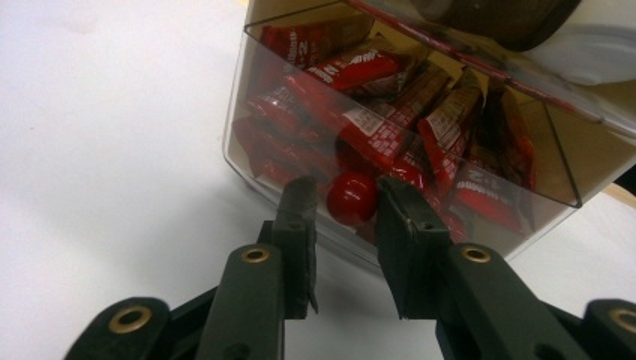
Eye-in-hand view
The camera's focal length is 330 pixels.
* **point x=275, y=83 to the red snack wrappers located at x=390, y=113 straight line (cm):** 4.5
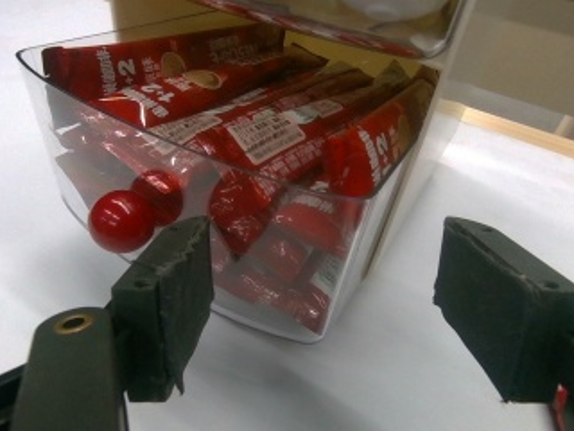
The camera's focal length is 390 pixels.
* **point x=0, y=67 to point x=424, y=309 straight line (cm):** 33.9
